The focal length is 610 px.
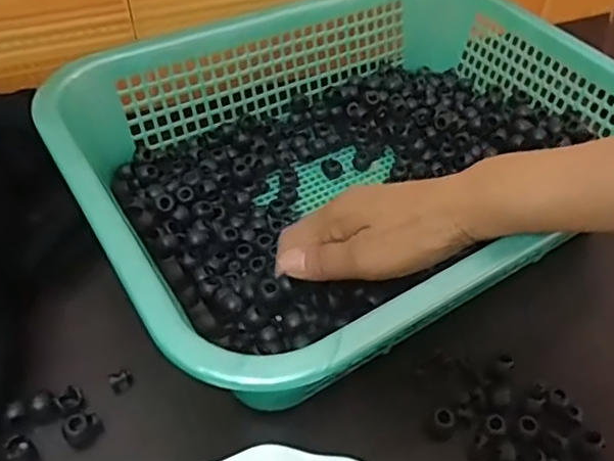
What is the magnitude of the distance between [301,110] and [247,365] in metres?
0.309

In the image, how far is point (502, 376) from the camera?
0.370m

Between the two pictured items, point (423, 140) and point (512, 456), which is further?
point (423, 140)

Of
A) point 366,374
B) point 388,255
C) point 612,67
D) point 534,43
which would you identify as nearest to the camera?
point 388,255

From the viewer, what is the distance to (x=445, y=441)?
361mm

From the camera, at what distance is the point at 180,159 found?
0.492m

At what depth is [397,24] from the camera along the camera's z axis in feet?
1.812

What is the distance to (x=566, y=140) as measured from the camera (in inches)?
17.98

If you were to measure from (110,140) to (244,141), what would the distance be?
0.330 ft

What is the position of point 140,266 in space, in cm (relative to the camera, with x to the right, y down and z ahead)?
(-8.3, 1.8, 31.5)

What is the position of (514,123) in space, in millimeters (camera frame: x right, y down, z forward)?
(167, -87, 475)

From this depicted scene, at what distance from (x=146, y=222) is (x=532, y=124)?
0.986ft

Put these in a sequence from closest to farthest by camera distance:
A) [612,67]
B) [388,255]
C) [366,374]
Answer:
[388,255], [366,374], [612,67]

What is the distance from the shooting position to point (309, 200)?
0.472 meters

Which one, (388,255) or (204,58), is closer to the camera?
(388,255)

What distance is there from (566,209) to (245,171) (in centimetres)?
25.3

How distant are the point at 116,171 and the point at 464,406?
0.301 m

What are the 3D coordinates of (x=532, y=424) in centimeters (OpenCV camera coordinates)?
(13.2, 11.4, 34.9)

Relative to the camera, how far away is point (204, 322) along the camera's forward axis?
0.349 metres

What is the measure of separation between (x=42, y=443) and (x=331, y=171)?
0.897 feet

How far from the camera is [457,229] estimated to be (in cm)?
32.3

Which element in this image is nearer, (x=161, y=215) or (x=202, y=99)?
(x=161, y=215)

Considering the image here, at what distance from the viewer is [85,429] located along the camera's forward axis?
35.4 cm
